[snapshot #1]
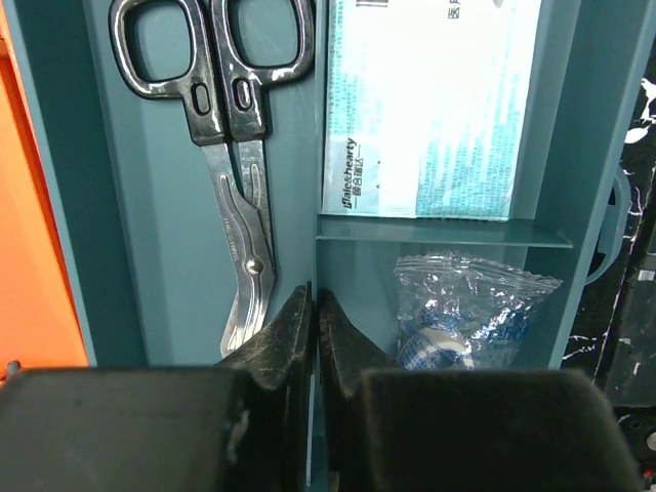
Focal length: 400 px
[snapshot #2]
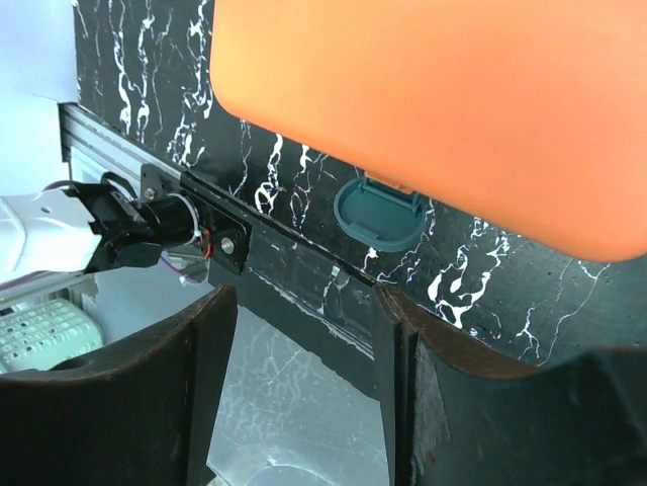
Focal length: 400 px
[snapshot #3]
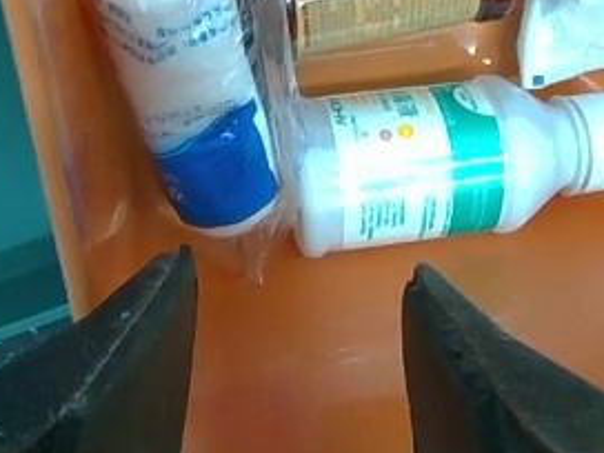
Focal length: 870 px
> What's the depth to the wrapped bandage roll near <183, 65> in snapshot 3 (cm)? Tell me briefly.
18.2 centimeters, roughly.
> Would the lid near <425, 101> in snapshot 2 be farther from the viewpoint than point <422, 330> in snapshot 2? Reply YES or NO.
YES.
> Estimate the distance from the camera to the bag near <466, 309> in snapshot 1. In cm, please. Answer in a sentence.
It's roughly 13.1 centimeters from the lens.
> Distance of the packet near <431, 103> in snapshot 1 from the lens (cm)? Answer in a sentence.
The depth is 11.9 centimeters.
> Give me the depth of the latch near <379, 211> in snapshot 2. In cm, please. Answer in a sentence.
It's about 20.3 centimeters away.
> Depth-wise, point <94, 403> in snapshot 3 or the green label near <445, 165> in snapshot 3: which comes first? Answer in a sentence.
It looks like point <94, 403> in snapshot 3 is nearer.
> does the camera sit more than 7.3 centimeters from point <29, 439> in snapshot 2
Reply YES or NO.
NO.
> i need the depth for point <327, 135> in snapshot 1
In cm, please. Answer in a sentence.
The depth is 12.3 centimeters.
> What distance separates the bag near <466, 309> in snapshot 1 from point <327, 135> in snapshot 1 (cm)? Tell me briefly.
About 7.1 centimeters, straight-line.
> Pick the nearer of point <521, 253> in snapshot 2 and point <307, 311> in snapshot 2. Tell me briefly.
Point <521, 253> in snapshot 2.
